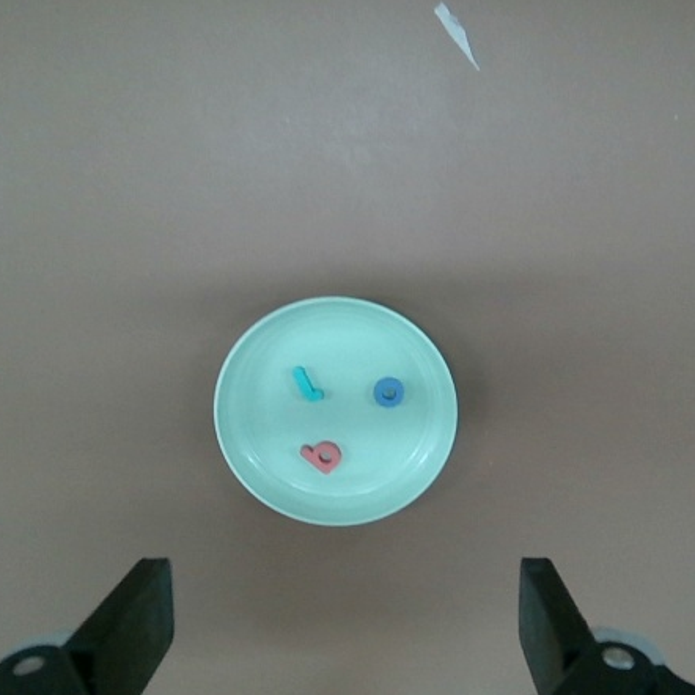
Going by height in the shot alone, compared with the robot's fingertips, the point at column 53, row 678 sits lower.
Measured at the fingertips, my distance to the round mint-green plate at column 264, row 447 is 14.5 in.
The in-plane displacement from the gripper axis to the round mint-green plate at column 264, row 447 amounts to 3.6 in to the left and 2.2 in down.
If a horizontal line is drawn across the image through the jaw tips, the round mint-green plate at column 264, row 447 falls above it.
